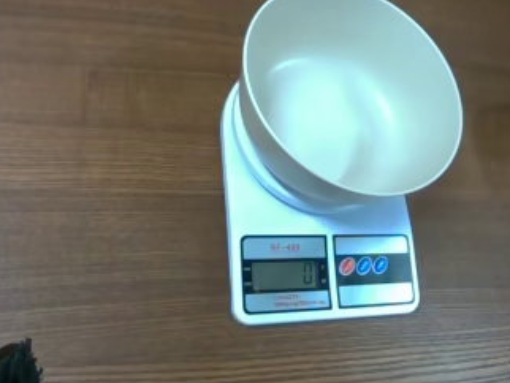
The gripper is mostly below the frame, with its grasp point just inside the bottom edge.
(1) The scale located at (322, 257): how far in front of the fingers, along the direction the hand points in cm?
Solution: 25.5 cm.
(2) Identify whether the scale is left or right of the gripper in the image.
Solution: Right.
